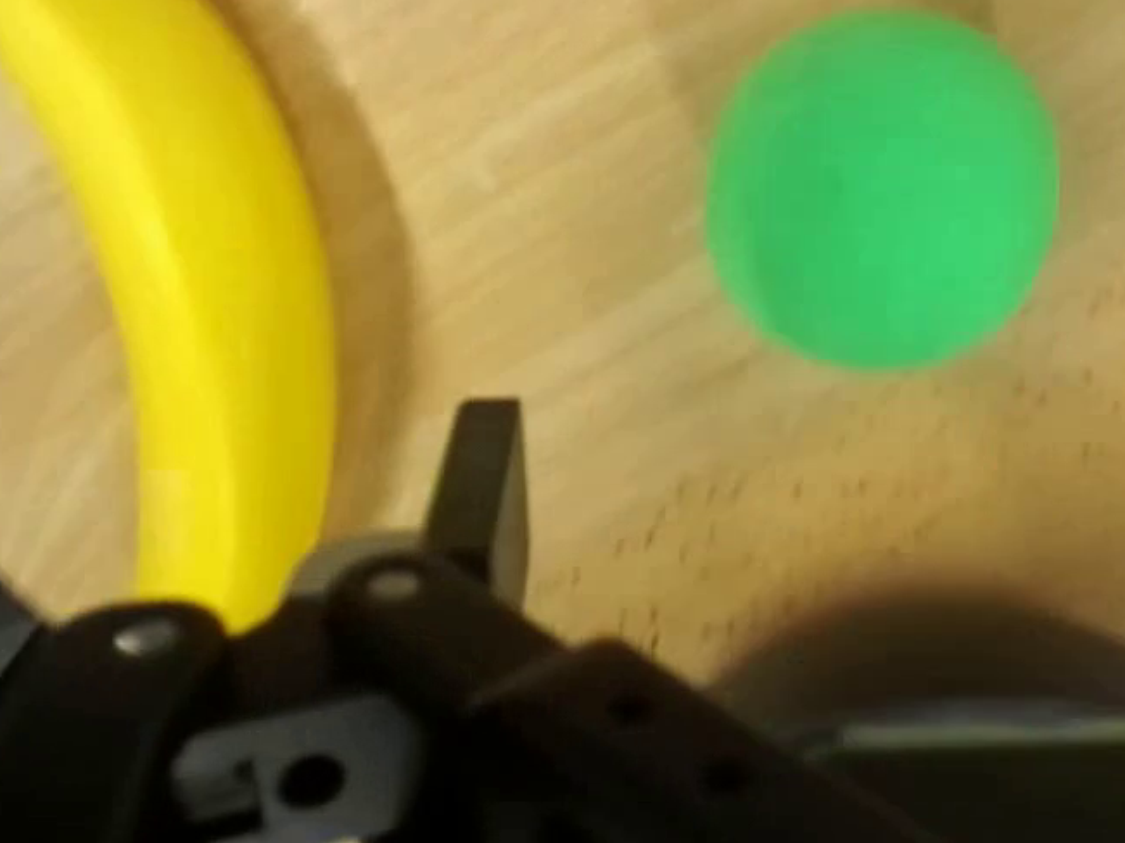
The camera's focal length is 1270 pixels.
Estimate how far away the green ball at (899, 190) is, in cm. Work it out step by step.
Physical size ≈ 6.1 cm
Edge pixels: (709, 190), (1058, 190)
Size in the image = 1058 − 709 = 349 px
Depth = focal length × physical size ÷ size in the image = 1270 × 6.1 ÷ 349 = 22.2 cm
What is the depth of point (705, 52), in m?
0.235
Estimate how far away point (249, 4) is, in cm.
23.8
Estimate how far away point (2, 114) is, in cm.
24.9
